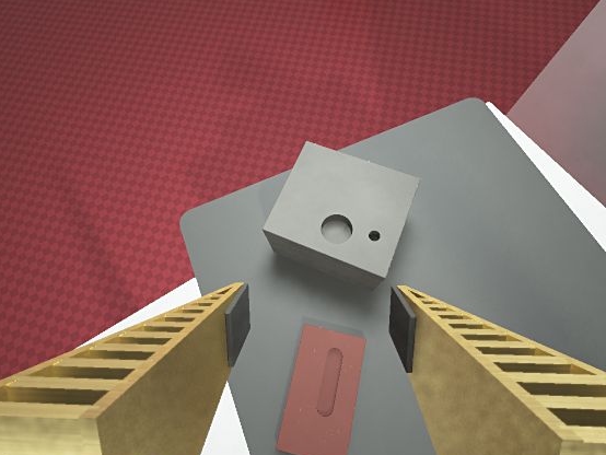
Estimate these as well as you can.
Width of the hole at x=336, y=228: 2.9 centimetres
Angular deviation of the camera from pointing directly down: 21 degrees
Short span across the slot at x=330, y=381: 1.6 centimetres
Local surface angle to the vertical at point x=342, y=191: 90 degrees
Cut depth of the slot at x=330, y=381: 0.4 centimetres
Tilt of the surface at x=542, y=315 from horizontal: 0 degrees
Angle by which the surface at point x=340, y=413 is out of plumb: 90 degrees
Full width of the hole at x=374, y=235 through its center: 1.0 centimetres
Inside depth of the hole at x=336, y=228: 1.5 centimetres
